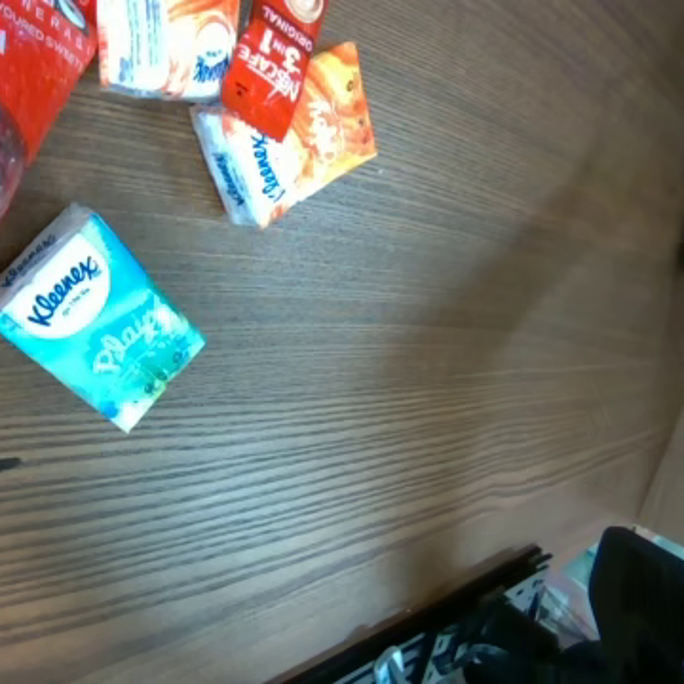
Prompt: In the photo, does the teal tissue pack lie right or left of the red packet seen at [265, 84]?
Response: left

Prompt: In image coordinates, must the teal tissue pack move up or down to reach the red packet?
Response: up

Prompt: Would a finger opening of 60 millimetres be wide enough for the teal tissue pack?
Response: Yes.

